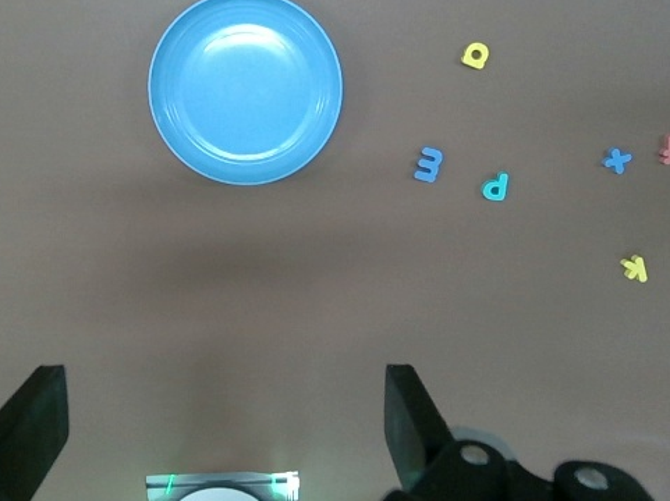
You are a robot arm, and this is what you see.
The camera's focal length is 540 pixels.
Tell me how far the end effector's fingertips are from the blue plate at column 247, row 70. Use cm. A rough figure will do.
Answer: 44 centimetres
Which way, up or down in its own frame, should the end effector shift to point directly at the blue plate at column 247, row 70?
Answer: up
